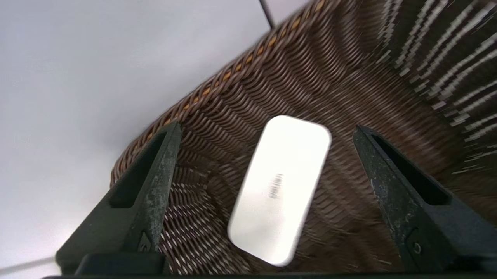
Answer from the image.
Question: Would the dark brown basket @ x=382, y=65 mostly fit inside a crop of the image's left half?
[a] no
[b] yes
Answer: a

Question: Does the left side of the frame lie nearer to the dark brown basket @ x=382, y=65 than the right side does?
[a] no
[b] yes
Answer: a

